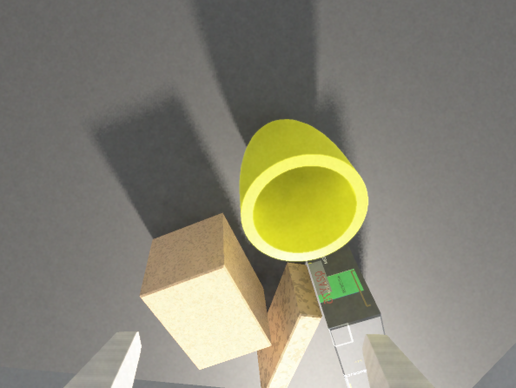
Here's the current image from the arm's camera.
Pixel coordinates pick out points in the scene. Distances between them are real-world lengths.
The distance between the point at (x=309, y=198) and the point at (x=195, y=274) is 6 cm.
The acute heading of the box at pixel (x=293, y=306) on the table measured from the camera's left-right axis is 75 deg.
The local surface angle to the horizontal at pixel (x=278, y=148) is 89 deg.
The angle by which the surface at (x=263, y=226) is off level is 89 deg.
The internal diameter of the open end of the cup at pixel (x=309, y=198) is 4 cm.
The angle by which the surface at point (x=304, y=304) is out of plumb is 0 deg.
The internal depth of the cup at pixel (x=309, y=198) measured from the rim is 5 cm.
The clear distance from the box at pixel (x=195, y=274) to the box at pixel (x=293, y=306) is 1 cm.
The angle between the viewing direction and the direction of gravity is 32 deg.
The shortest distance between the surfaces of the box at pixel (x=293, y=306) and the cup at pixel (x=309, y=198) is 5 cm.
